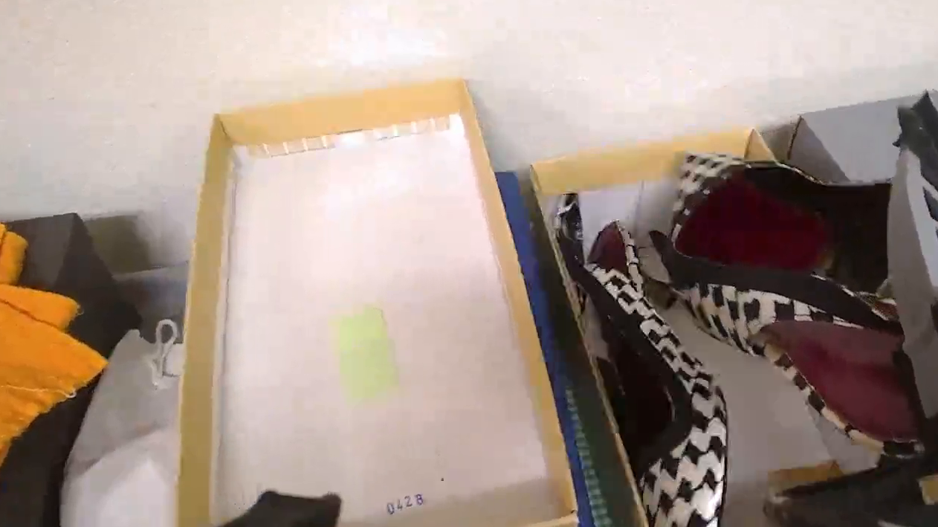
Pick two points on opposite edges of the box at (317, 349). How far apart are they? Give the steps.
True size ≈ 16.0 cm
Opposite edges: (185, 377), (529, 306)
Apparent size = sqrt((529 - 185)^2 + (377 - 306)^2) = 351 px
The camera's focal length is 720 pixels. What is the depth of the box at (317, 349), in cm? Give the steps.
Depth = focal length * true size / apparent size = 720 * 16.0 / 351 = 32.8 cm
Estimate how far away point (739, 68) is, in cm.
46.8
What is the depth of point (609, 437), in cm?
34.4
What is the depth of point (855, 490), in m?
0.17
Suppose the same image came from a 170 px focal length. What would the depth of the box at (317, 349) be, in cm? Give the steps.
Depth = focal length * true size / apparent size = 170 * 16.0 / 351 = 7.7 cm
